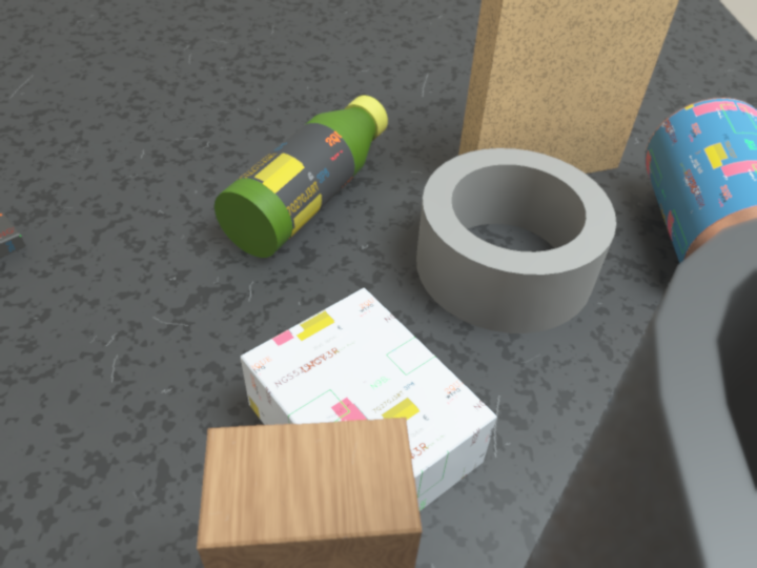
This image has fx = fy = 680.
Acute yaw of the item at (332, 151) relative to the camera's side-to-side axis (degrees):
59
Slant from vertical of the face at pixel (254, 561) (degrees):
0
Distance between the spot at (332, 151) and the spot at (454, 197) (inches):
3.3
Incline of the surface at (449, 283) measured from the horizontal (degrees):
90
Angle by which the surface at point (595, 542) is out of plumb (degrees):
0
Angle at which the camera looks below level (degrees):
47
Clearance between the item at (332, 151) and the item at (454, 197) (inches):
2.3
